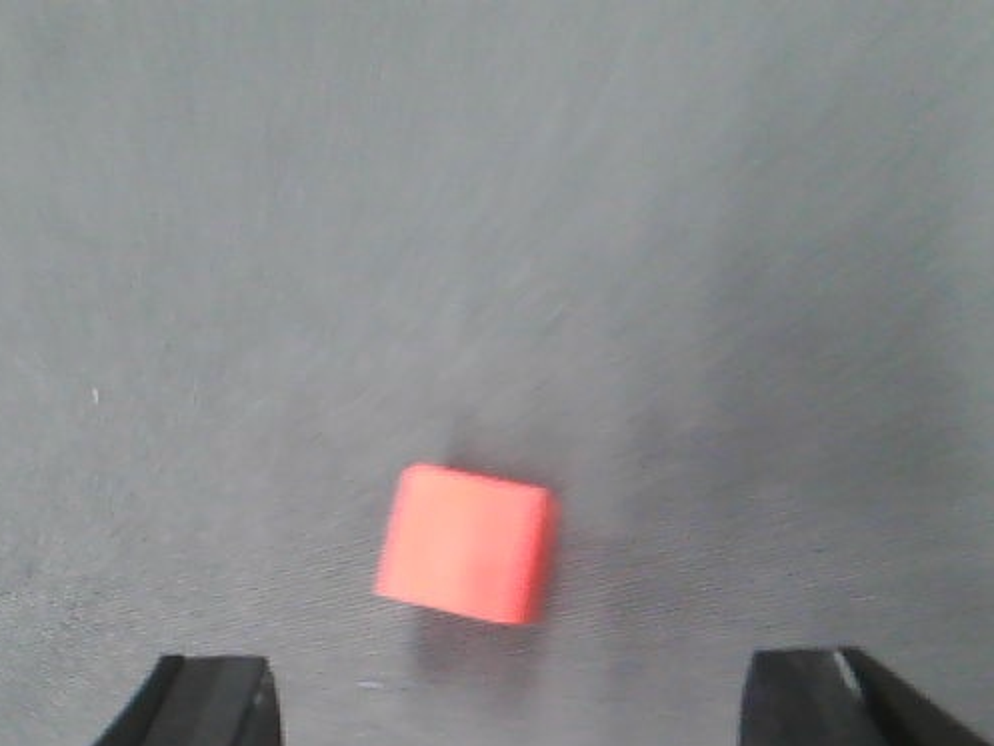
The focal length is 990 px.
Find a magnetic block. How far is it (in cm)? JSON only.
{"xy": [469, 535], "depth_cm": 24.3}
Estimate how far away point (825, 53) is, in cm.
28.8
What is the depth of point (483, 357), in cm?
28.7
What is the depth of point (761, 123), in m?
0.29
